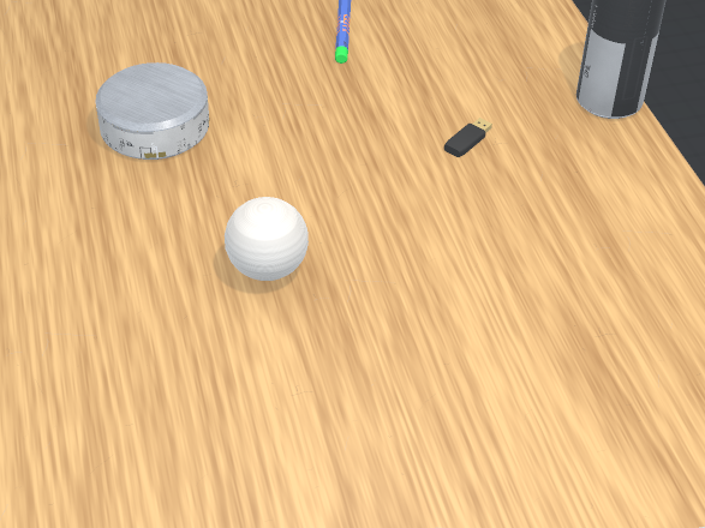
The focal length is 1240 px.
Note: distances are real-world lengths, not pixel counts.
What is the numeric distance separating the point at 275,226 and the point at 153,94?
19.4 cm

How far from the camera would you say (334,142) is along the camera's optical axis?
3.135 feet

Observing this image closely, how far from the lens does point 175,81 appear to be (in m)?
0.951

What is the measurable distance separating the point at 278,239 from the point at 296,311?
0.172 feet

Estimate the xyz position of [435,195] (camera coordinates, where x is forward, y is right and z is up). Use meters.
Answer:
(0.913, 0.061, 0.051)

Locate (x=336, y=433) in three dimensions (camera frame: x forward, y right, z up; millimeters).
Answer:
(756, -10, -103)

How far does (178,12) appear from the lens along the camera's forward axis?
108.0cm

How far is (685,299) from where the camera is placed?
84.1 cm

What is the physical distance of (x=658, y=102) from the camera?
211.5 centimetres

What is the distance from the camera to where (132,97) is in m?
0.935

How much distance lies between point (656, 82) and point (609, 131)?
4.098 feet

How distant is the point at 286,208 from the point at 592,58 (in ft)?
0.943

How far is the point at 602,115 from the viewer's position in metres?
0.976

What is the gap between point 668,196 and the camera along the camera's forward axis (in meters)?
0.916

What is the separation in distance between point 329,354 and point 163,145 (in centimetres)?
23.0

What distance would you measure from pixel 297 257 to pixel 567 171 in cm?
23.7

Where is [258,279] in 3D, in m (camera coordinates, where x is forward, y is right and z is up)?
(0.829, -0.063, -0.010)

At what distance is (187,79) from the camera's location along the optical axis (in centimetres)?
95.2
